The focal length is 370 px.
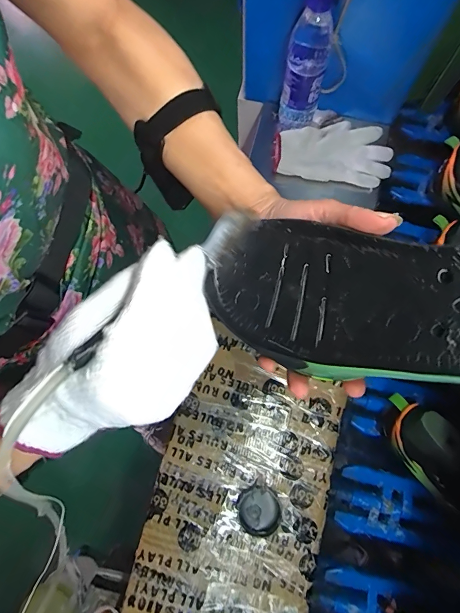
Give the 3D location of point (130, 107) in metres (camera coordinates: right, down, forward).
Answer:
(-0.089, -0.179, 0.335)

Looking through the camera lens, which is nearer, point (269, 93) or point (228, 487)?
point (228, 487)

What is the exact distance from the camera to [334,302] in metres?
0.256

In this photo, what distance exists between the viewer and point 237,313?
0.280 meters

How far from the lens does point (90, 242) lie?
0.350 meters

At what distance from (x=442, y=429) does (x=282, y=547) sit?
272 mm

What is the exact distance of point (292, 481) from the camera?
1.759ft

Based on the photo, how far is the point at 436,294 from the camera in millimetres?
218

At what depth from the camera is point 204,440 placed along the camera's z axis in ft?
1.818

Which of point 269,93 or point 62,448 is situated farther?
point 269,93

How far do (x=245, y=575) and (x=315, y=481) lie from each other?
0.159 metres

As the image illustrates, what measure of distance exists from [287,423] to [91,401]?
41.5 centimetres

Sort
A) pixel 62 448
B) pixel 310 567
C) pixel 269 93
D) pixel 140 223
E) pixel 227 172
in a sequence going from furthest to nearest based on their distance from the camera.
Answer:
pixel 269 93
pixel 310 567
pixel 140 223
pixel 227 172
pixel 62 448

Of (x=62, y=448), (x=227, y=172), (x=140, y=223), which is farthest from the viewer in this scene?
(x=140, y=223)

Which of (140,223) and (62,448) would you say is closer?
(62,448)

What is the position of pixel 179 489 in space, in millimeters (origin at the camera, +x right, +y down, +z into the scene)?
(-72, 266, 540)

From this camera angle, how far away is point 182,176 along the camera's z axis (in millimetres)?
329

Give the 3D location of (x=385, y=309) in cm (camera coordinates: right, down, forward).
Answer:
(9.7, 0.2, 23.3)

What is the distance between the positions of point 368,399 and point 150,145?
19.23 inches

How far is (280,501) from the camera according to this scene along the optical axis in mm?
527

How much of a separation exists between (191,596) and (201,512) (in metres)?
0.105

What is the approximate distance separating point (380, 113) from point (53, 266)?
651mm

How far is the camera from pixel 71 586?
56.2 centimetres
